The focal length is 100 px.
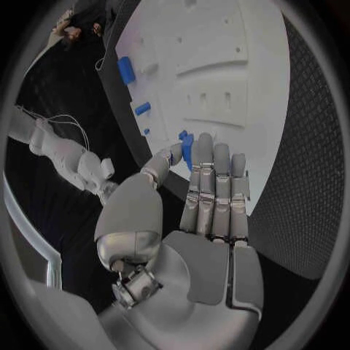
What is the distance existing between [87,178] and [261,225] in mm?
448

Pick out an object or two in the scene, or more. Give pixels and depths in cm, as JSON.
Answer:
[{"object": "board", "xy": [240, 81], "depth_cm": 7.9}]

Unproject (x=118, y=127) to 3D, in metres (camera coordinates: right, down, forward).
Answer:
(-0.411, -0.264, 0.595)

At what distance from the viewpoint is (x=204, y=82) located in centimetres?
11.0

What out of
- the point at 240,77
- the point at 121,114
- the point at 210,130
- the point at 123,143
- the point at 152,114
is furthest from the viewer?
the point at 123,143

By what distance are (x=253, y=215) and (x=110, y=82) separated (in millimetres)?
648

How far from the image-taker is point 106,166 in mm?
239

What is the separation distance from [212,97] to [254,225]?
24.9cm

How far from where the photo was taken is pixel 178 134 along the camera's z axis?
21.8 centimetres

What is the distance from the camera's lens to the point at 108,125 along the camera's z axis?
536mm

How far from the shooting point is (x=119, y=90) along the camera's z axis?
29.9 centimetres

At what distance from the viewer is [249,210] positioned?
0.18 m

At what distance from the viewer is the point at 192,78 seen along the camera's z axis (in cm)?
12.3

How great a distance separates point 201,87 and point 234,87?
4.6cm

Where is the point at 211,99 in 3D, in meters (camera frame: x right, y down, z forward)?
(0.048, -0.084, 0.117)

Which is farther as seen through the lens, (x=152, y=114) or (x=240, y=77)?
(x=152, y=114)

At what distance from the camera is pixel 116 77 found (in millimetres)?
265

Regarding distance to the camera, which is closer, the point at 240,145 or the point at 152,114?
the point at 240,145
